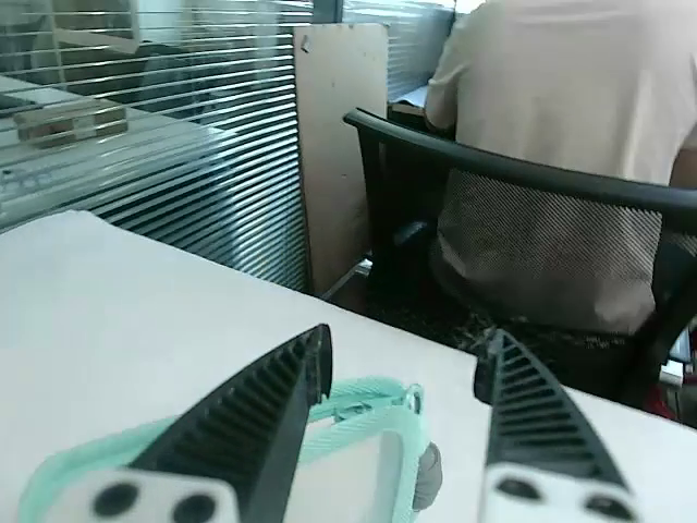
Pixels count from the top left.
Which is closer: the spot at pixel (407, 351), the spot at pixel (662, 470)?
The spot at pixel (407, 351) and the spot at pixel (662, 470) differ in depth, and the closer of them is the spot at pixel (662, 470).
Now determine: the spot at pixel (115, 243) or the spot at pixel (92, 352), which is farther from the camera?
Depth comparison of the spot at pixel (115, 243) and the spot at pixel (92, 352): the farther is the spot at pixel (115, 243).
Which one is farther, camera-wise: the spot at pixel (656, 74) or the spot at pixel (237, 447)?
Of the spot at pixel (656, 74) and the spot at pixel (237, 447), the one sitting further away is the spot at pixel (656, 74).
